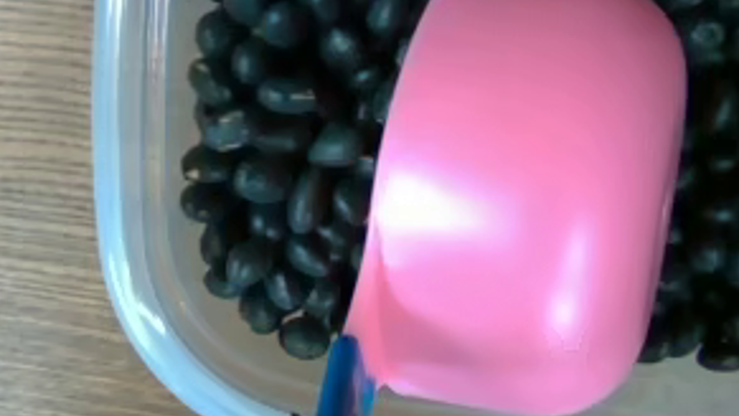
I want to know how far pixel (717, 46) is from the camera. In centimetres, please. Answer: 15.0 centimetres
So is pixel (186, 92) further from the camera than 20 centimetres, would you say? Write 1 for yes and 0 for no. Answer: 0
i need the depth for pixel (653, 90)
In centimetres, please. Answer: 12.3 centimetres
Which is nearer to the camera, would you say: pixel (146, 396) or pixel (539, 145)? Answer: pixel (539, 145)
